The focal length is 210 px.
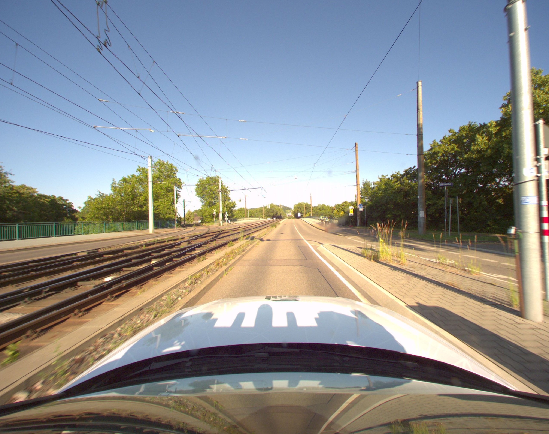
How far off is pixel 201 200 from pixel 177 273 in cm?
6610

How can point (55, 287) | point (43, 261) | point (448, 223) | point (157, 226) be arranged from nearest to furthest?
point (55, 287)
point (43, 261)
point (448, 223)
point (157, 226)

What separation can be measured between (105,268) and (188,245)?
5.81 m

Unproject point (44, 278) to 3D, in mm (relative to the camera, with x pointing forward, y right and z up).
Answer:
(5725, -6186, -1629)

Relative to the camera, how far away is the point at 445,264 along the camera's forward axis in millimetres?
5869

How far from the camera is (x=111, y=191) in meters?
25.8

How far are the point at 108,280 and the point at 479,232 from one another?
25717 millimetres

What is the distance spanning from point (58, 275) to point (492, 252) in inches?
618

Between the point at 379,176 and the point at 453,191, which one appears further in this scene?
the point at 379,176

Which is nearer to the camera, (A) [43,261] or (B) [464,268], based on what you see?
(B) [464,268]

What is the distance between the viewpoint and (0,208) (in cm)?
3064

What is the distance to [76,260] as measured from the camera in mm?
7700

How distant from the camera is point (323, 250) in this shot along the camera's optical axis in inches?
370

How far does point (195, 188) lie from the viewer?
67.2 metres

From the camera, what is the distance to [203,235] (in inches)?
789

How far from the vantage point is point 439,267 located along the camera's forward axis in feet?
18.2

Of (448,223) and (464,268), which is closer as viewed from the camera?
(464,268)

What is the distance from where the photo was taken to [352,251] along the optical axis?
27.9 ft

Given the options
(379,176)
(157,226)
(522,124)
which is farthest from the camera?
(157,226)

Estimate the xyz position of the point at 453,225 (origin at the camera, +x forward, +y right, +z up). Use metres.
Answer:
(19.11, 16.77, -0.74)

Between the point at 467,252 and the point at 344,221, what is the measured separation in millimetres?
23720

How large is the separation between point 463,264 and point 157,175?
47.4 metres

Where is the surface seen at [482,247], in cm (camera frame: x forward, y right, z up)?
(1015, 1038, -150)
